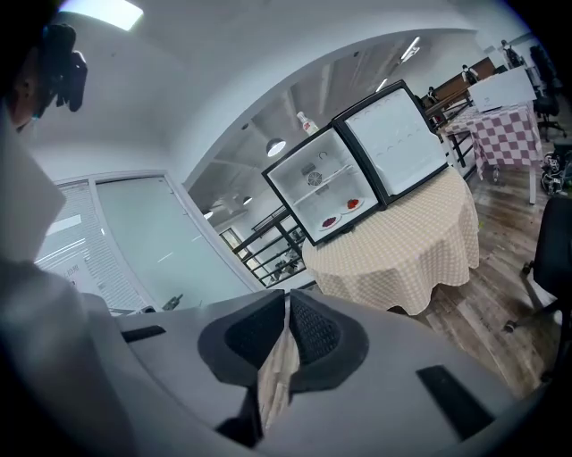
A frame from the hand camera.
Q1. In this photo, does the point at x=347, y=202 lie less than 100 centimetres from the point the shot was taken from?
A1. yes

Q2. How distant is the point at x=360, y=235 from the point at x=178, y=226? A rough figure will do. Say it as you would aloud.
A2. one hundred seventy-seven centimetres

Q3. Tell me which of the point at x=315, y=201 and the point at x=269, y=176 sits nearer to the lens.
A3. the point at x=269, y=176

